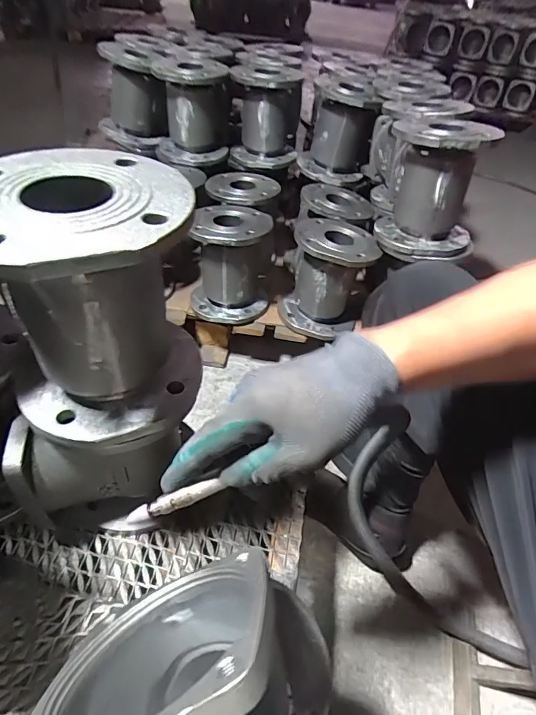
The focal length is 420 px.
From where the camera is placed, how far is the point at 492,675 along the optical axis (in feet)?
1.937

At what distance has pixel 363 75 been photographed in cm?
103.4

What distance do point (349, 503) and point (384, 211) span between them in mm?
665

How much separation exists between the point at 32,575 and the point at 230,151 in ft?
3.268

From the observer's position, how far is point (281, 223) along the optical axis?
4.114 feet

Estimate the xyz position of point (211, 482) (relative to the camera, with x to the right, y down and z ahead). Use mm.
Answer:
(-43, 95, 322)

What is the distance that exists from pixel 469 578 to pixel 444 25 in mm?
2236

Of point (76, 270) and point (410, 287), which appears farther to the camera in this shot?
point (410, 287)

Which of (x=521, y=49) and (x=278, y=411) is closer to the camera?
(x=278, y=411)

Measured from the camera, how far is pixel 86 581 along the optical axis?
49.3cm

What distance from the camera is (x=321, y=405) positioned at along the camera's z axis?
0.287m

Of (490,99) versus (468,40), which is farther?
(490,99)

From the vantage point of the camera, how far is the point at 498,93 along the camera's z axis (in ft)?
7.389

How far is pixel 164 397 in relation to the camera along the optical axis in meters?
0.422

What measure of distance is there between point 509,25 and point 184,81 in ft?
6.693

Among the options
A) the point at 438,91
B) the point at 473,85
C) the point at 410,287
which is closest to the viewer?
the point at 410,287

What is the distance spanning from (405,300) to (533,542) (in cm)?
27.2

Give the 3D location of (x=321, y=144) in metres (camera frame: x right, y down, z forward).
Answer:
(0.127, -0.510, 1.014)

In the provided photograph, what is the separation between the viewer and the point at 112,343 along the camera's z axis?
34.9cm

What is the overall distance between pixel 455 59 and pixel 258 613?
2543 millimetres

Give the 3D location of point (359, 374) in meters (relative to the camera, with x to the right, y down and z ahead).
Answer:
(0.063, 0.011, 0.291)

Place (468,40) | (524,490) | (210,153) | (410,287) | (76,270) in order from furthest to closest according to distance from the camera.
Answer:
(468,40) → (210,153) → (410,287) → (524,490) → (76,270)

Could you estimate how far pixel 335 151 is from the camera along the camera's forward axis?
3.291 feet
